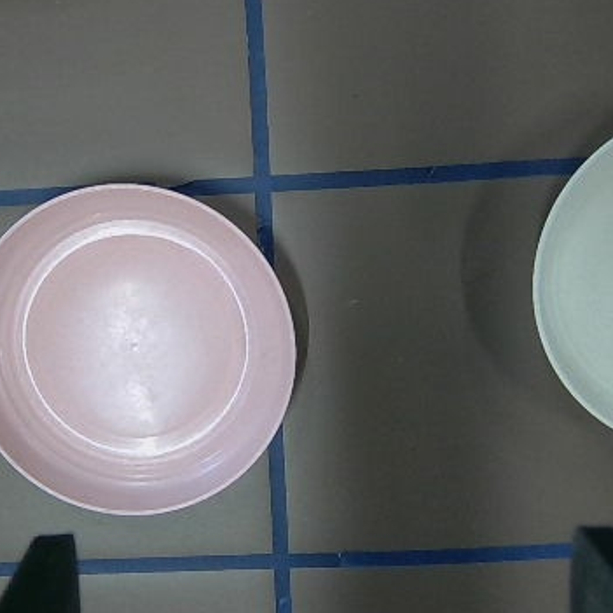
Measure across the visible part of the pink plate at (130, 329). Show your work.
Real span: about 20.6 cm
Opposite edges: (128, 185), (128, 514)
Span in the image = 514 - 185 = 329 px
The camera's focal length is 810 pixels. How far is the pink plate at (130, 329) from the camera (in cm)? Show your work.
Depth = focal length * real span / span in the image = 810 * 20.6 / 329 = 50.7 cm
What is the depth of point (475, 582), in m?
0.515
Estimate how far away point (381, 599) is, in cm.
51.9
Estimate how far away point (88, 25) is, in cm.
48.7
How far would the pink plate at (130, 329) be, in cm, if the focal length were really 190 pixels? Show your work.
Depth = focal length * real span / span in the image = 190 * 20.6 / 329 = 11.9 cm
